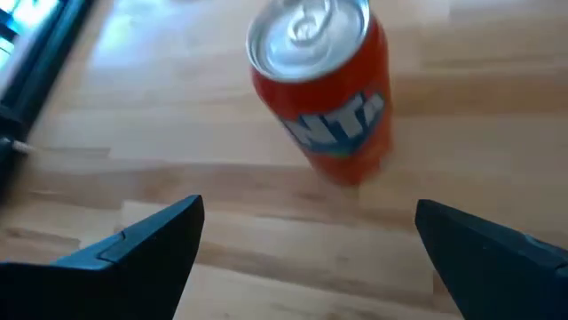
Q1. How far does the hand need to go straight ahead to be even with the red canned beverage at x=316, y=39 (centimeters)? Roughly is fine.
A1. 3

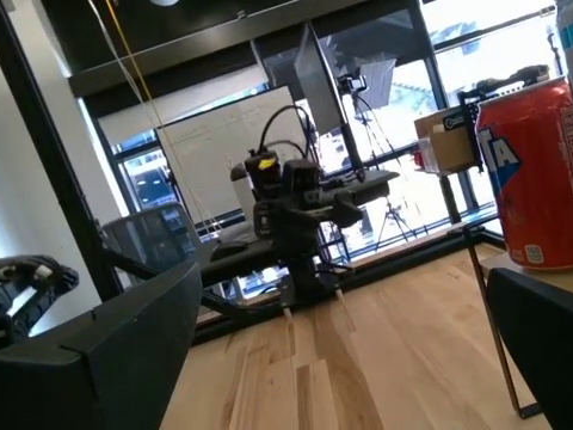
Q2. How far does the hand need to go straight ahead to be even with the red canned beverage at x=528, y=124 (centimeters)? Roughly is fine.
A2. 15

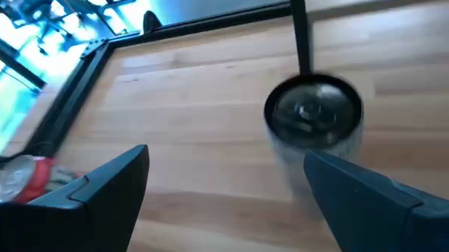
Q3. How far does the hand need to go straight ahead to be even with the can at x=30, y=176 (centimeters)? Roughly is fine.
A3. 12

